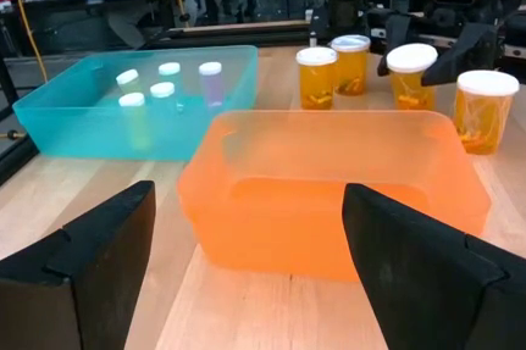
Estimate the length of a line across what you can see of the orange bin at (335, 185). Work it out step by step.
Physical size ≈ 19.0 cm
Edge pixels: (178, 196), (488, 196)
Size in the image = 488 - 178 = 310 px
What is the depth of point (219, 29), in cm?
80.5
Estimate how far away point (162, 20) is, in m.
2.20
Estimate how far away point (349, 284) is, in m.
0.27
